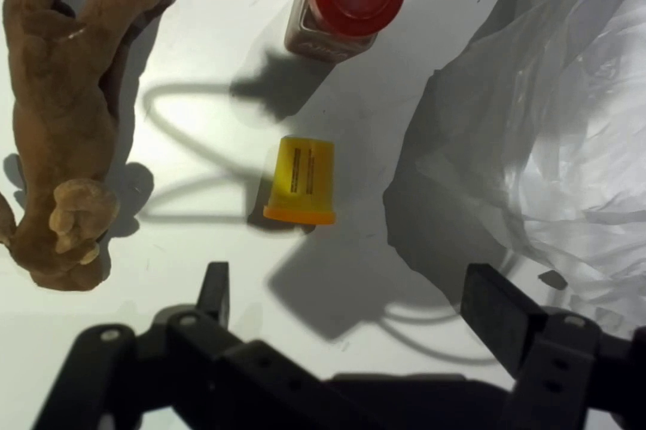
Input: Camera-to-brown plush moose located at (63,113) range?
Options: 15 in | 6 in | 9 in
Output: 9 in
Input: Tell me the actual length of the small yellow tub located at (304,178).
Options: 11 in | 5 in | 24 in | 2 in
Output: 2 in
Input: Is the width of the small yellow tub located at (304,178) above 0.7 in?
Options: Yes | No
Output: Yes
